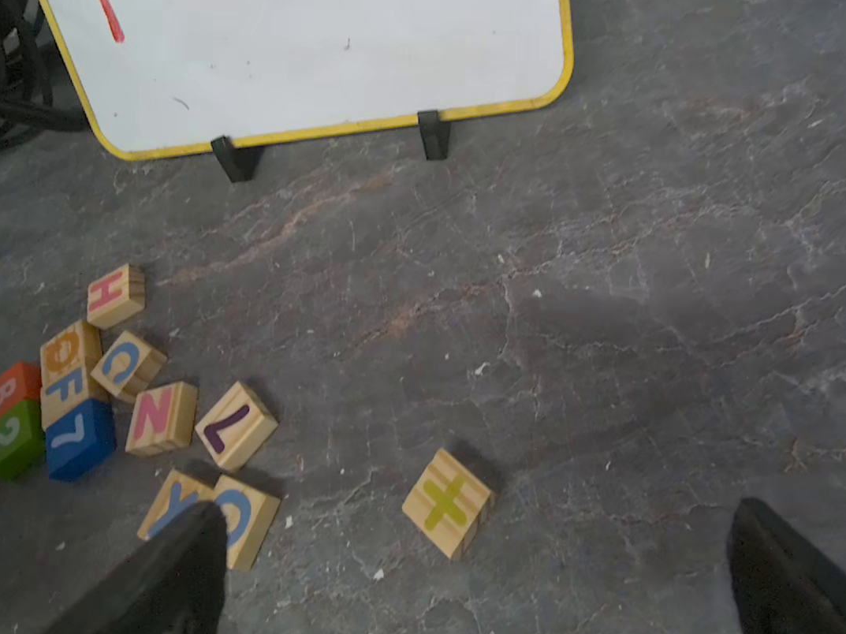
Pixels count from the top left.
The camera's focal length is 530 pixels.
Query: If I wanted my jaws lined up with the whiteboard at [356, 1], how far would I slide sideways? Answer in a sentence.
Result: The horizontal offset in the image from the tool tip to the whiteboard at [356, 1] is 7.8 cm to the left.
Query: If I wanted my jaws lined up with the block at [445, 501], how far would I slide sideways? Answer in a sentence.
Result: The horizontal offset in the image from the tool tip to the block at [445, 501] is 1.5 cm to the left.
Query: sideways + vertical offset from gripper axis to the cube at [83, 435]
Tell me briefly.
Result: It's 22.3 cm to the left and 13.5 cm down.
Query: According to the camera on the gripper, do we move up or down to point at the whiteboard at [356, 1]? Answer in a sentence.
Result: From the wrist cam's viewpoint, getting the tool on the whiteboard at [356, 1] means going up.
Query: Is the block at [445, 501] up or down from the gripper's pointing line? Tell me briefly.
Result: It's down in the gripper's frame.
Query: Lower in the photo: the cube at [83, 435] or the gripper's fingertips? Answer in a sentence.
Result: In the photo, the gripper's fingertips appear lower than the cube at [83, 435].
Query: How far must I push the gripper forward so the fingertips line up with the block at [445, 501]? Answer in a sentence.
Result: Along the gripper's pointing direction, the block at [445, 501] lies ahead of the fingertips by 9.5 cm.
